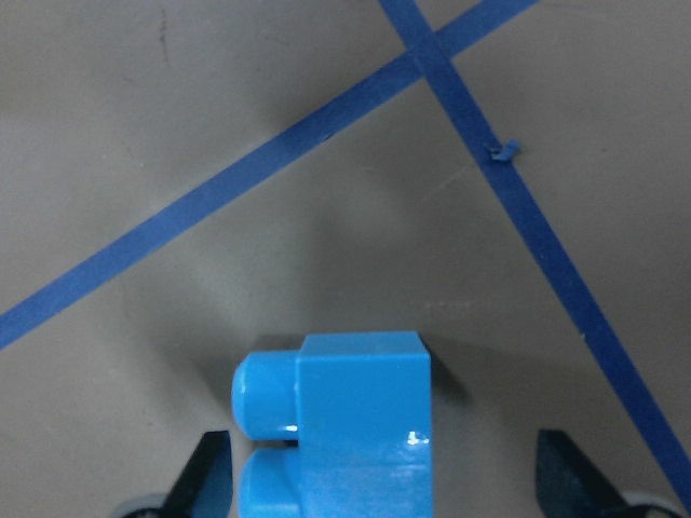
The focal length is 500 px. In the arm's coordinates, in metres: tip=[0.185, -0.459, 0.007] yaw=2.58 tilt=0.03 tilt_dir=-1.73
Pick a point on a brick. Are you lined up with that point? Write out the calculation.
Brick: pixel (340, 433)
Where the gripper would land: (387, 439)
Offset right in the image ≈ -0.014 m
Offset up in the image ≈ 0.011 m
Image right, in the arm's axes = (cos(yaw), sin(yaw)) = (cos(2.58), sin(2.58)) = (-0.846, 0.533)
Image up, in the arm's axes = (-sin(yaw), cos(yaw)) = (-0.533, -0.846)
Move = offset right · image right + offset up · image up = -0.014 · (-0.846, 0.533) + 0.011 · (-0.533, -0.846) = (0.006, -0.017) m
Goal = tip + move = (0.185, -0.459) + (0.006, -0.017) = (0.191, -0.476) m
Length of the move = √(0.006² + (-0.017)²) = 0.018 m
Lined up (within 0.02 m)? 0.018 < 0.02, so yes
